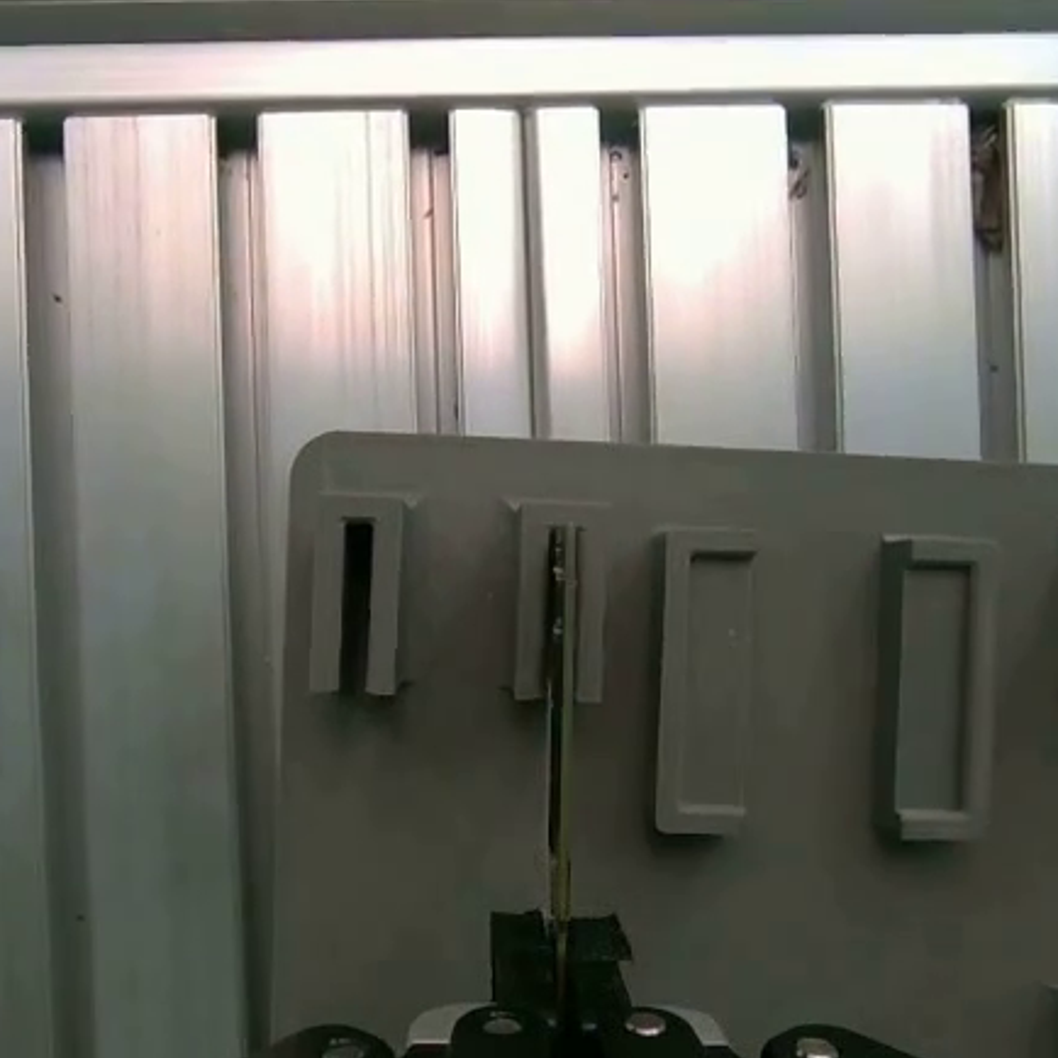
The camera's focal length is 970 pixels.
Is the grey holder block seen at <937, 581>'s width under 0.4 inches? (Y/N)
N
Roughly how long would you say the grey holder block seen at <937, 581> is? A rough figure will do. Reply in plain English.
The overall length of the grey holder block seen at <937, 581> works out to 2 inches.
